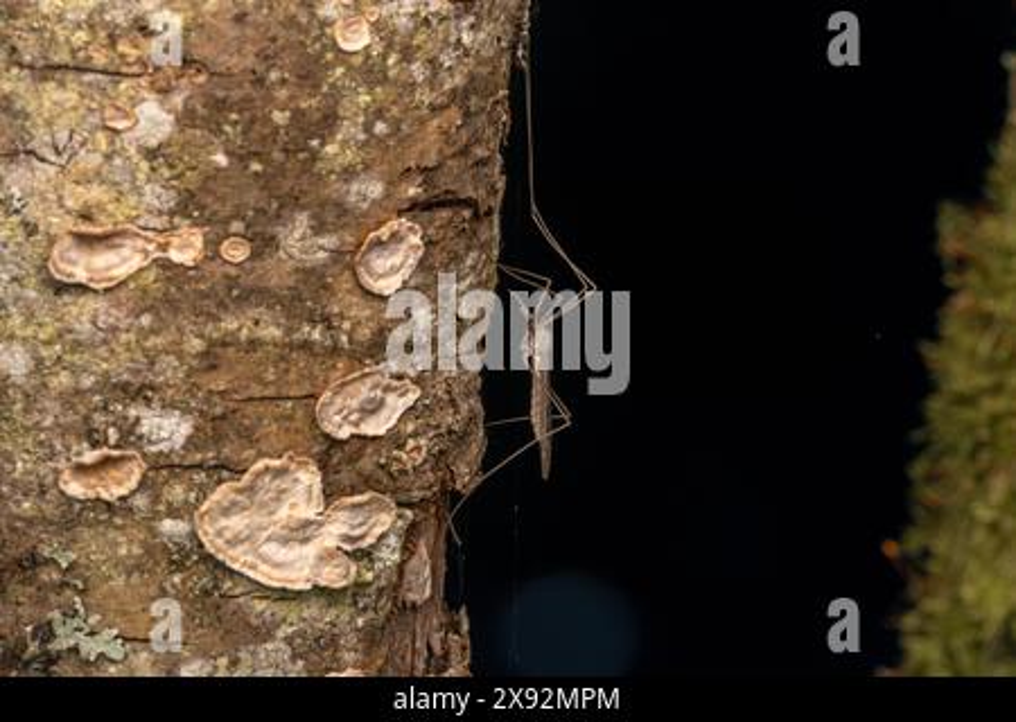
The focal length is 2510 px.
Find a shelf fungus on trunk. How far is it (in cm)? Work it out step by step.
Location: (290, 526)
Edge pixels: (195, 517), (384, 533)
Size in pixels = √((384 − 195)² + (533 − 517)²) = 190 px
True size ≈ 2.1 cm
Depth = focal length × true size ÷ size in pixels = 2510 × 2.1 ÷ 190 = 27.7 cm
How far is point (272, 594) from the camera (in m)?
0.279
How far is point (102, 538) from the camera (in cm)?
27.6
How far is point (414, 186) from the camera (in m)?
0.277
